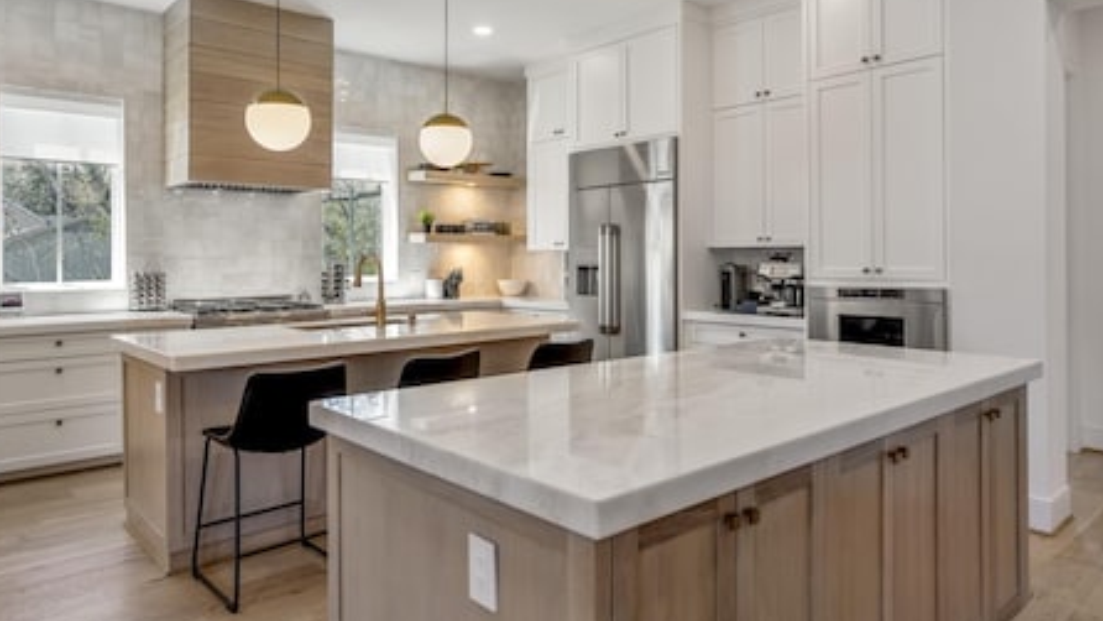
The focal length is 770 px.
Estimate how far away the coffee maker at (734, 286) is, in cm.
528.1
